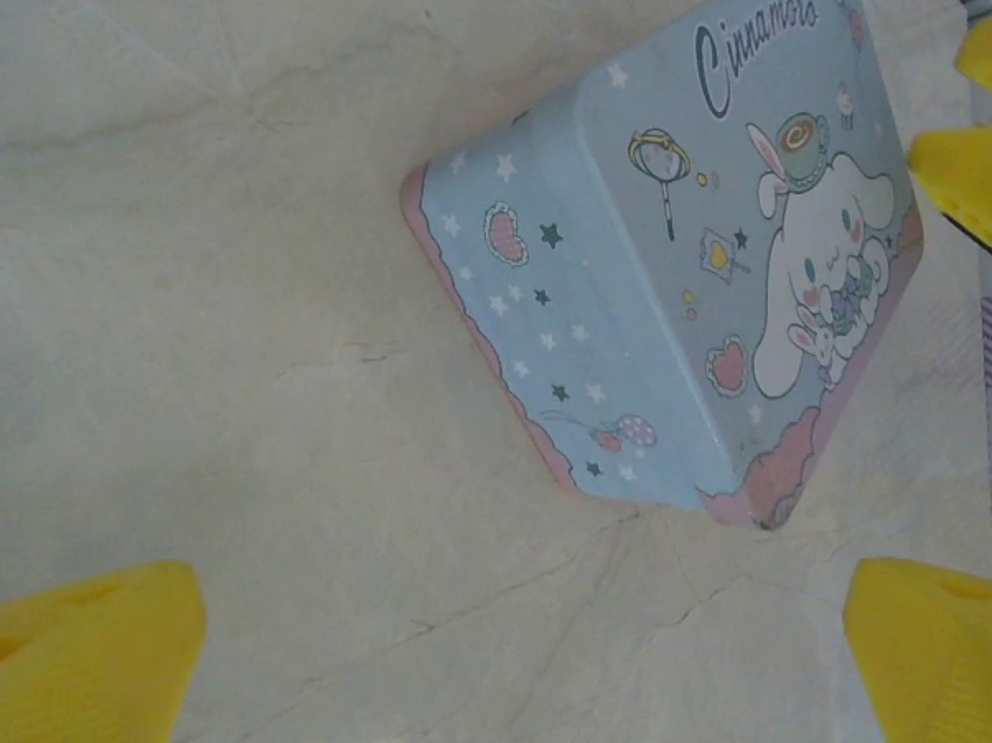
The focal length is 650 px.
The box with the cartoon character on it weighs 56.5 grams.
Tell me whether the jaws would still fall short of the blue tin located at (659, 282) once pushed 3 cm along their axis.
Yes
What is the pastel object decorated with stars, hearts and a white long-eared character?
A decorated tin box
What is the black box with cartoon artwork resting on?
The box with cartoon artwork is actually light blue, and it rests on a pale, marble-look surface.
On which side, left or right, of the fingers is the blue tin located at (659, 282)?
right
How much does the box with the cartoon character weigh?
The box with the cartoon character weighs 56.5 grams.
As seen by the hand camera, should the hand move up or down to line up on the blue tin located at (659, 282)?
up
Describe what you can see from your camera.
A light blue box with pink edging, decorated with stars, hearts and a white long-eared cartoon character, sits at an angle on a pale surface with marble-like veins. Yellow gripper fingers show at the lower left and lower right corners, and more yellow pieces are visible at the upper right edge.
